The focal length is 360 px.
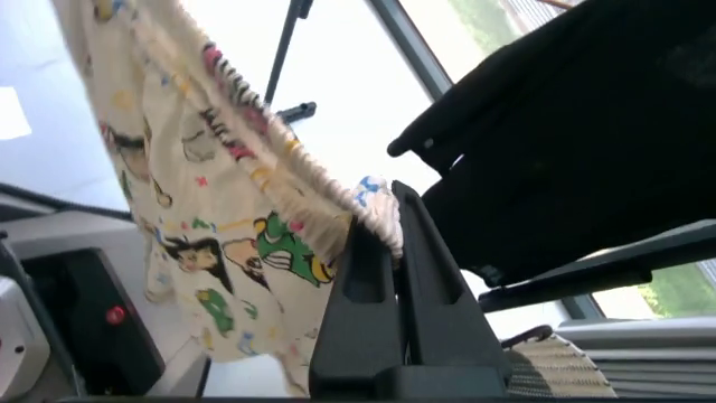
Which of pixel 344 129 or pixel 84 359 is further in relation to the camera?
pixel 344 129

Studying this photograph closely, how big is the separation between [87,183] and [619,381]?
1.516m

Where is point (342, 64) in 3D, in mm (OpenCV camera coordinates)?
(-51, -508, 1340)

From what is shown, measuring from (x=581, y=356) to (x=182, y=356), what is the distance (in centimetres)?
76.5

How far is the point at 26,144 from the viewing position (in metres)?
0.821

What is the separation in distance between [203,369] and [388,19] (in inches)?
55.64

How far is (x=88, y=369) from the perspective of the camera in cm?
57.9

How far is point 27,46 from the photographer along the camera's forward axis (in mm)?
897

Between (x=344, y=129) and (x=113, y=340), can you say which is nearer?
(x=113, y=340)

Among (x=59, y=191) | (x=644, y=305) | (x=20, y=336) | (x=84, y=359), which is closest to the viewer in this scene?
(x=20, y=336)

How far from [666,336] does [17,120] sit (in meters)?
1.690

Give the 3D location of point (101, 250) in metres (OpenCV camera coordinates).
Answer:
(-0.455, 0.085, 0.642)

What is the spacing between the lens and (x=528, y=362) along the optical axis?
824 millimetres

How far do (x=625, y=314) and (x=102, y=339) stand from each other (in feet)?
4.884

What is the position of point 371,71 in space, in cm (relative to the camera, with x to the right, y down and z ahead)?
(5.8, -49.9, 138.3)

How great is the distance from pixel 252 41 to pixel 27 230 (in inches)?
33.33

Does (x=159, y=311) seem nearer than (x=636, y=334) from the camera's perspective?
Yes

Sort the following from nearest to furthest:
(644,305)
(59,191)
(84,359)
(84,359), (59,191), (644,305)

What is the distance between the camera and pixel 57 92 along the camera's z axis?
0.887m

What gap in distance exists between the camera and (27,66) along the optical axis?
34.62 inches

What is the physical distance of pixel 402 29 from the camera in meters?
1.475

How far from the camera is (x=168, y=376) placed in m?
0.616

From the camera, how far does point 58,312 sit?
59.0 cm
